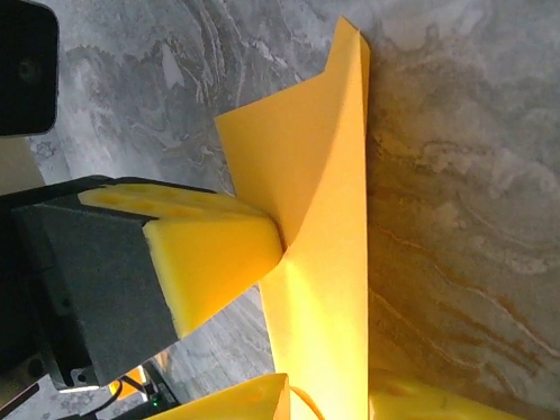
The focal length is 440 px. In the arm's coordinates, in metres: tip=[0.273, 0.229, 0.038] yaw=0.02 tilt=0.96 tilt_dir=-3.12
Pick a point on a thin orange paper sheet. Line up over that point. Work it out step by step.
Thin orange paper sheet: at (294, 145)
Spot straight below the gripper: (406, 344)
Offset right in the picture ≈ -0.041 m
Offset up in the picture ≈ 0.041 m
Picture right, in the arm's axes = (cos(yaw), sin(yaw)) = (cos(0.02), sin(0.02)) = (1.000, 0.020)
Picture up, in the arm's axes = (-sin(yaw), cos(yaw)) = (-0.020, 1.000)
Move = offset right * picture right + offset up * picture up = -0.041 * (1.000, 0.020) + 0.041 * (-0.020, 1.000) = (-0.042, 0.040) m
Target = tip + move = (0.273, 0.229) + (-0.042, 0.040) = (0.231, 0.269) m
Distance to move = sqrt((-0.042)^2 + 0.040^2) = 0.058 m
Lined up before the move (within 0.02 m)? 0.058 >= 0.02, so no
